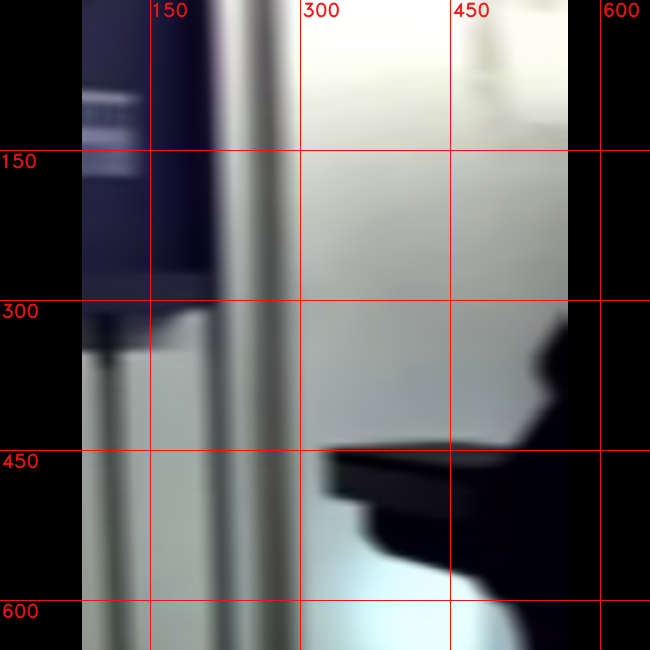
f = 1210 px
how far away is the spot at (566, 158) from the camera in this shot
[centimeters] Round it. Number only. 62
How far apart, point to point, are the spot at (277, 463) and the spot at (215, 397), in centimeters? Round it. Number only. 4
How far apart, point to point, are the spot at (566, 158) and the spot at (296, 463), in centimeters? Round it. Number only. 22
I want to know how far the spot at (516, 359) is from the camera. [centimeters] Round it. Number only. 60
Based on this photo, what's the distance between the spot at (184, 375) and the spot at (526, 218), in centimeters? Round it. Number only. 20
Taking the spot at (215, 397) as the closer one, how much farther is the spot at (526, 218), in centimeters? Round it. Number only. 8
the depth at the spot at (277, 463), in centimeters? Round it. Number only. 53
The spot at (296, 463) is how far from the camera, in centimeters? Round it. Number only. 52
